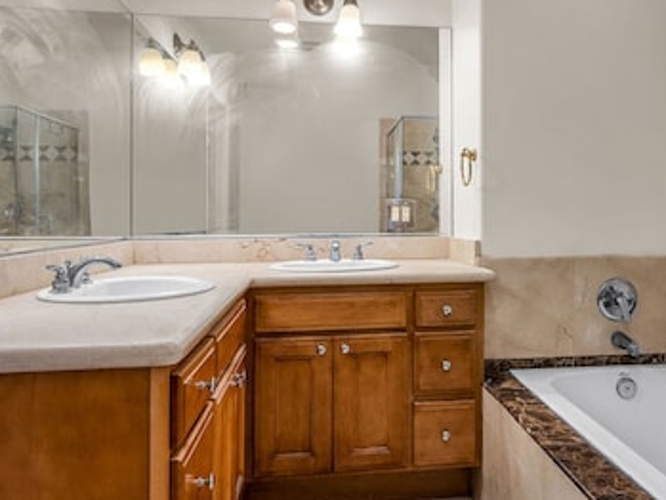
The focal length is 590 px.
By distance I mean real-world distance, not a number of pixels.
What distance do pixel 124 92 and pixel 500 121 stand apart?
5.36 ft

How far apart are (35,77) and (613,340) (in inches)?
91.0

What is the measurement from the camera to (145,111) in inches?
108

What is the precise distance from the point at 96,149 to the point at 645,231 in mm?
2273

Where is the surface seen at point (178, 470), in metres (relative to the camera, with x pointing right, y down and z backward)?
(-0.30, 0.44, -1.25)

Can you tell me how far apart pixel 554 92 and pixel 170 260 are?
5.86ft

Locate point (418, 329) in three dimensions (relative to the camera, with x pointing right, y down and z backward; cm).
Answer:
(34, 30, -224)

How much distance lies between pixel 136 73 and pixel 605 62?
2029mm

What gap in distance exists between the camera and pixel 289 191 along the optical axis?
2746 mm

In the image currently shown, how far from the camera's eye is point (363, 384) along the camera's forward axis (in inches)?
88.1

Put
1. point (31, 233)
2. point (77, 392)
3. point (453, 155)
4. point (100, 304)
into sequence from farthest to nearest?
point (453, 155), point (31, 233), point (100, 304), point (77, 392)

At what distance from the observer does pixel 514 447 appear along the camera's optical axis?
6.00 ft

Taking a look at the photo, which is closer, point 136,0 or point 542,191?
point 542,191

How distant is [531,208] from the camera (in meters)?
2.30

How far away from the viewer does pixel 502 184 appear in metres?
2.29

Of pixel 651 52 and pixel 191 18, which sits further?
pixel 191 18

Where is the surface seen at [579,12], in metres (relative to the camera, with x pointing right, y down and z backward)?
(1.00, -0.97, -2.27)

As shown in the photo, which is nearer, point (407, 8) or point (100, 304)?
point (100, 304)

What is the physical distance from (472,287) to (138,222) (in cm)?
150

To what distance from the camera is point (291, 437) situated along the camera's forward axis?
2.23 meters

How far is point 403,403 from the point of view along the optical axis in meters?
2.25

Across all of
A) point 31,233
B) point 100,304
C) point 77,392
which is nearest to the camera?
point 77,392

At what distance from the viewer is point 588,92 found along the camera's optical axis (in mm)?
2279
